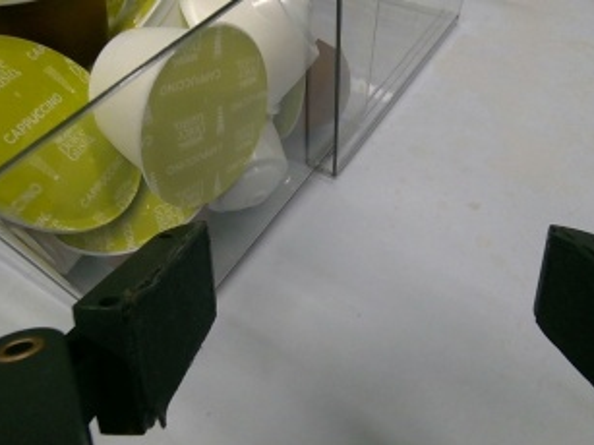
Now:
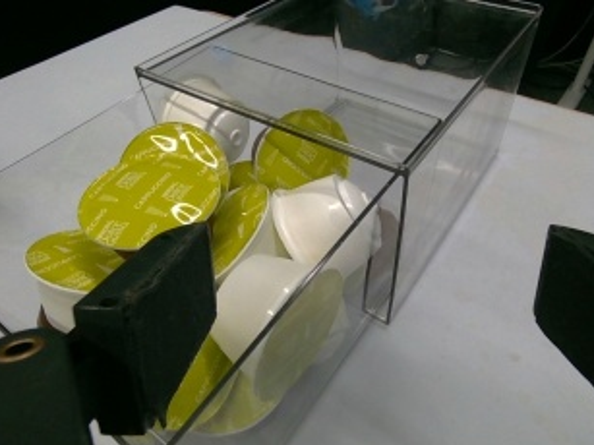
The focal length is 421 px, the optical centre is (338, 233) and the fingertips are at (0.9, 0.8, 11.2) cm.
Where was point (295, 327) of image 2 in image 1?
[197, 102]
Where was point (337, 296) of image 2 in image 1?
[262, 94]
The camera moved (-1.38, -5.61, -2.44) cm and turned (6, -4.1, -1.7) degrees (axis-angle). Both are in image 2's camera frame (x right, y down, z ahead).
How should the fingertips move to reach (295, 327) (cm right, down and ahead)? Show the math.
Same point in image 1: (197, 102)
Lens distortion: small
Corrected for the turn = (197, 102) rotated by (-6, 4.1, 1.7) degrees = (236, 148)
Disparity in y = 148 − 327 = -179 px
Pixels from centre = 148 − 233 = -85 px
Depth = (focal length × move down − pixels from centre × move ahead) ÷ disparity = (421 × (-5.61) − (-85) × (-2.44)) ÷ (-179) = (-2361.81 − 207.4) ÷ (-179) = -2569.21 ÷ (-179) = 14.4 cm
Right of the camera = (x − centre x) × depth ÷ focal length = (295 − 338) × 14.4 ÷ 421 = -1.5 cm
Down from the camera = (y − centre y) × depth ÷ focal length = (327 − 233) × 14.4 ÷ 421 = 3.2 cm
Offset = (right, down, depth) − fingertips = (-1.5, 3.2, 14.4) − (0.9, 0.8, 11.2) = (-2.4, 2.4, 3.2) cm
Between the fingers? no
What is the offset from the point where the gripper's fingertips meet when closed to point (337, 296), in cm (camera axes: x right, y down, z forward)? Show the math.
Same point in image 1: (262, 94)
Lens distortion: small
Corrected for the turn = (262, 94) rotated by (-6, 4.1, 1.7) degrees = (298, 141)
Disparity in y = 141 − 296 = -155 px
Pixels from centre = 141 − 233 = -92 px
Depth = (focal length × move down − pixels from centre × move ahead) ÷ disparity = (421 × (-5.61) − (-92) × (-2.44)) ÷ (-155) = (-2361.81 − 224.48) ÷ (-155) = -2586.29 ÷ (-155) = 16.7 cm
Right of the camera = (x − centre x) × depth ÷ focal length = (337 − 338) × 16.7 ÷ 421 = 0.0 cm
Down from the camera = (y − centre y) × depth ÷ focal length = (296 − 233) × 16.7 ÷ 421 = 2.5 cm
Offset = (right, down, depth) − fingertips = (0.0, 2.5, 16.7) − (0.9, 0.8, 11.2) = (-0.9, 1.7, 5.5) cm
Between the fingers? no
